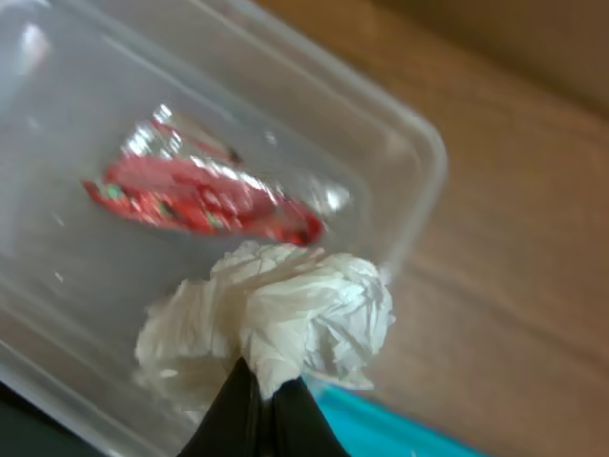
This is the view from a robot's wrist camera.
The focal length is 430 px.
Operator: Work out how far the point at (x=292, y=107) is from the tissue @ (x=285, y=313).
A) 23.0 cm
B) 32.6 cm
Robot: A
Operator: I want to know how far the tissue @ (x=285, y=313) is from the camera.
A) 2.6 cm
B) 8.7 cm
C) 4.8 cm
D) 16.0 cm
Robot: B
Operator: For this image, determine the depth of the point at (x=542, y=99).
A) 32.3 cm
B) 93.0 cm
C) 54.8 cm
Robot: A
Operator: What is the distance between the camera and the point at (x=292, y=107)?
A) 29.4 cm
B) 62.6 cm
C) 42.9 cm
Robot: A
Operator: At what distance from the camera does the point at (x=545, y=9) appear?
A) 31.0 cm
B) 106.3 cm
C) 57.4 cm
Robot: A
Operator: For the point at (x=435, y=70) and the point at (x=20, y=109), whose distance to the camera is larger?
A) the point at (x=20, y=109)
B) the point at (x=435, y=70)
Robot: B
